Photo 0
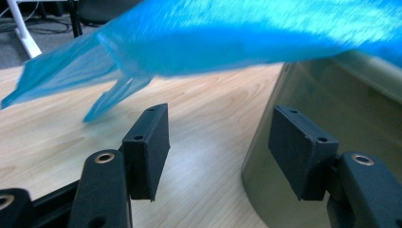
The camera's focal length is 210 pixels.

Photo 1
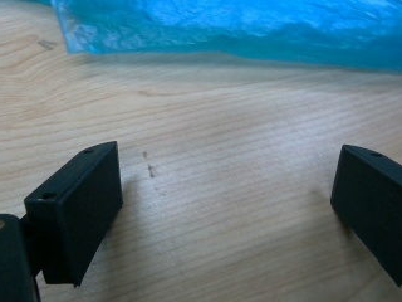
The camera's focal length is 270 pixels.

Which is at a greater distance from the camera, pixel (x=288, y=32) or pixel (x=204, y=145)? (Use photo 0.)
pixel (x=204, y=145)
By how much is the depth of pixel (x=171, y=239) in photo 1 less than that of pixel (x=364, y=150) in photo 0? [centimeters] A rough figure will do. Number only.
3
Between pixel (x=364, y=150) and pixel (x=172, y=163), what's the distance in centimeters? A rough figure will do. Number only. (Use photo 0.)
20
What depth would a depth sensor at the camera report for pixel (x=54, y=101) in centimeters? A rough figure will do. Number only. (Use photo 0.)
30
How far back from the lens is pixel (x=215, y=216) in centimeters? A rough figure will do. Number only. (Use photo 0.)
23
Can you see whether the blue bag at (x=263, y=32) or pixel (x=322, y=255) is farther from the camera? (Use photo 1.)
blue bag at (x=263, y=32)
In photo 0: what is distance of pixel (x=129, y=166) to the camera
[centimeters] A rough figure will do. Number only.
7
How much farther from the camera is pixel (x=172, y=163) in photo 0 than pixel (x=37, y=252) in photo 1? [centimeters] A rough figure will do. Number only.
20
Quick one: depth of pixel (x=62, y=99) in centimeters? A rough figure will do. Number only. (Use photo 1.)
12
